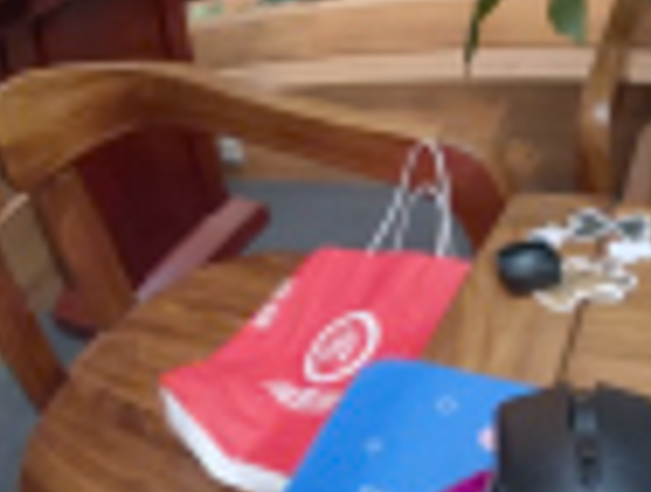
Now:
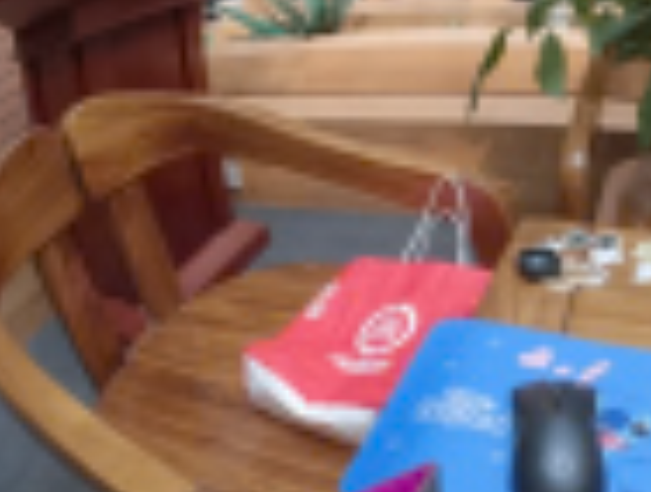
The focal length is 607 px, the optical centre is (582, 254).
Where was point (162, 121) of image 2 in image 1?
[97, 95]
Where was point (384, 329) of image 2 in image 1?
[337, 346]
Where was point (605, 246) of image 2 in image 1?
[632, 234]
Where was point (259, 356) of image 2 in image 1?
[177, 388]
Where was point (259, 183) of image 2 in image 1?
[265, 157]
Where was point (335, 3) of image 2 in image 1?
out of view
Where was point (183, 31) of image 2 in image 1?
out of view
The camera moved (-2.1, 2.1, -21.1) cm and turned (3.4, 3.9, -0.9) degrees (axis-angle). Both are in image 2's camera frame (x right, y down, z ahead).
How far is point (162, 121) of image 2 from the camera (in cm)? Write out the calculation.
Match in image 1: (97, 95)
Lens distortion: too large to triangulate
Depth ≈ 76.5 cm
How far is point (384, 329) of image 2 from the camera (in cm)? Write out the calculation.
Match in image 1: (337, 346)
Lens distortion: too large to triangulate
Depth ≈ 72.1 cm
